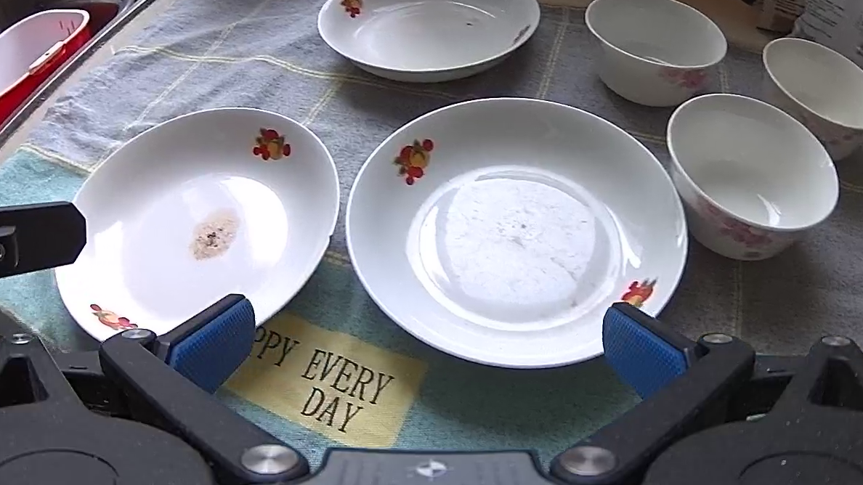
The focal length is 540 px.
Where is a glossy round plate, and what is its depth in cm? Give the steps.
Pixel: (499, 222)
Edge pixels: (347, 232), (686, 232)
Apparent size = 686 - 347 = 339 px
Actual size ≈ 17.6 cm
Depth = focal length · actual size / apparent size = 540 · 17.6 / 339 = 28.0 cm
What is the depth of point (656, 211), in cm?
27.8
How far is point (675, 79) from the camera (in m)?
0.335
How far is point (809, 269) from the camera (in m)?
0.268
